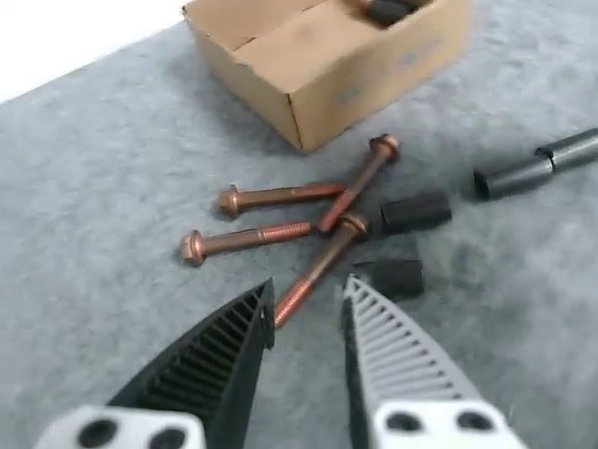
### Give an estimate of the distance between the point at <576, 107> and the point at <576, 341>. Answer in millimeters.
151

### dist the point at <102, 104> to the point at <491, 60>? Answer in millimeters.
312

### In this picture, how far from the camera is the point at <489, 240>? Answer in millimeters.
216

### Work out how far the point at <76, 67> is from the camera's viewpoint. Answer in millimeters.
409

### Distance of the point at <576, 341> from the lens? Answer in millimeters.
180

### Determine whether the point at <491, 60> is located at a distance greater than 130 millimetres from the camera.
yes

